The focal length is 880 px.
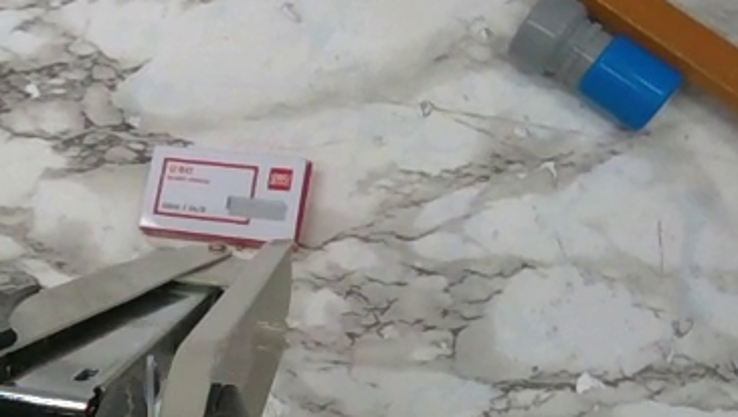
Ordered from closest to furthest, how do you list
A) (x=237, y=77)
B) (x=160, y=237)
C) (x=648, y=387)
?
(x=648, y=387) → (x=160, y=237) → (x=237, y=77)

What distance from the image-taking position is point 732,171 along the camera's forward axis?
38.7 centimetres

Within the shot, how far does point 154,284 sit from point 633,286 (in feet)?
0.778

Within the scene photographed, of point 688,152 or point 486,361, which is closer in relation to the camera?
point 486,361

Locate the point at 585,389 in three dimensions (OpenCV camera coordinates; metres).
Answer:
(0.083, 0.072, 0.357)

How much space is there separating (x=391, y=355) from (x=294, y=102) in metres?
0.123

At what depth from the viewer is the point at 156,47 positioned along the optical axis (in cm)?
41.4

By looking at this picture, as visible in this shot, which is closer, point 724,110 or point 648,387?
point 648,387

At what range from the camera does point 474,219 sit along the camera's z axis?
382 millimetres

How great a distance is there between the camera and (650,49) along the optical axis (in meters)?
0.383

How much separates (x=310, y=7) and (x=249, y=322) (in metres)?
0.268

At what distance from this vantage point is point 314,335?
1.200 feet

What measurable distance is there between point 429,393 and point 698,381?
0.102 metres

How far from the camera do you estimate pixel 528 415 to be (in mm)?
354

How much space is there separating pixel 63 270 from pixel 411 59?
182 millimetres

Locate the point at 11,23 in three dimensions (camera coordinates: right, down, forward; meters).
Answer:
(-0.177, -0.093, 0.421)

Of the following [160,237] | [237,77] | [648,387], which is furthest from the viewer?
[237,77]

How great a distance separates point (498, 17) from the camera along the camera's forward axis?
414mm

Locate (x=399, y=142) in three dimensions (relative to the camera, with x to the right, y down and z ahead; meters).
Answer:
(0.011, -0.028, 0.395)

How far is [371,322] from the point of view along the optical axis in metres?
0.367

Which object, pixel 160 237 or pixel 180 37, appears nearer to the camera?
pixel 160 237

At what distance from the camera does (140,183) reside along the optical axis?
391 millimetres

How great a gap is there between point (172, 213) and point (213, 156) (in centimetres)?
3.1
